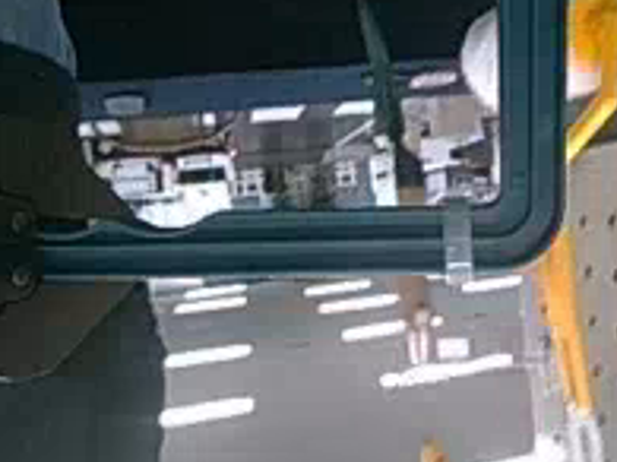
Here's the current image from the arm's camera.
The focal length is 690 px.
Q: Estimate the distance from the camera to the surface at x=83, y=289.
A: 13.5cm
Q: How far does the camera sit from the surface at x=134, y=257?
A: 12.1cm
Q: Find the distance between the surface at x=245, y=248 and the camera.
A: 11.4cm
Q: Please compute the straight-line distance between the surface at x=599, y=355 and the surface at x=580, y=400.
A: 14.0cm
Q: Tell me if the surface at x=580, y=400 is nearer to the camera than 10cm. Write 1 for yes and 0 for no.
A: 0
